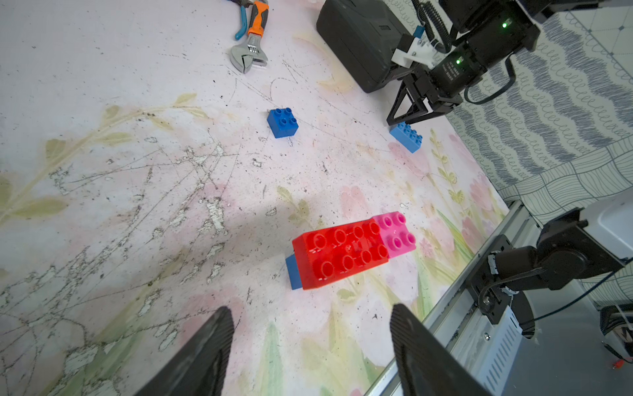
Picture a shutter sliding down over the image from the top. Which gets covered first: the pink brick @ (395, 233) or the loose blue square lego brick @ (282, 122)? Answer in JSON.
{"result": "the loose blue square lego brick"}

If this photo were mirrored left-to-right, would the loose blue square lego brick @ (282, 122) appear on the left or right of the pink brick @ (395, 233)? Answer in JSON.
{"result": "right"}

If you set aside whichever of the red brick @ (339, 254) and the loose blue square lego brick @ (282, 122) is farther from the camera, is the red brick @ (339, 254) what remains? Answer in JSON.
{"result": "yes"}

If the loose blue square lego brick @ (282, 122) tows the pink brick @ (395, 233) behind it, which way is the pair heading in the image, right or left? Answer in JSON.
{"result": "left"}

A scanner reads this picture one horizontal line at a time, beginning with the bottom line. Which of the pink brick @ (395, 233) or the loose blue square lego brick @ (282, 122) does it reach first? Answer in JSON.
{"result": "the pink brick"}

